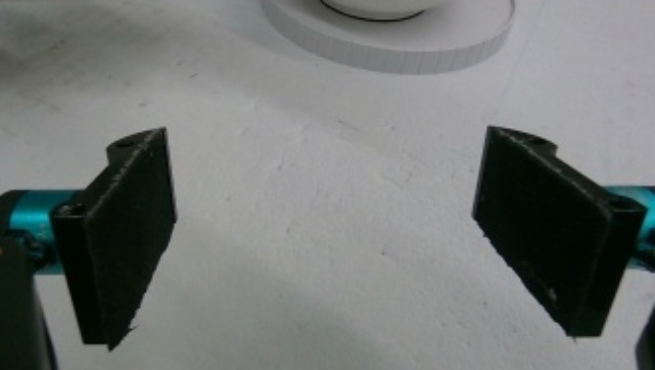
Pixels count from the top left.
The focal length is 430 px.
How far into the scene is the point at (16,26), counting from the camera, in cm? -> 24.0 cm.
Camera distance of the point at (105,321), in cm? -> 7.4 cm.
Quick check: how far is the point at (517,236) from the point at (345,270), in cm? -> 7.4 cm.
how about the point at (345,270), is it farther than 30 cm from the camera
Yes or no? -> No.
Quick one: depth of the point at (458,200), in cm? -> 19.1 cm.
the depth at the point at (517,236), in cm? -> 10.0 cm.
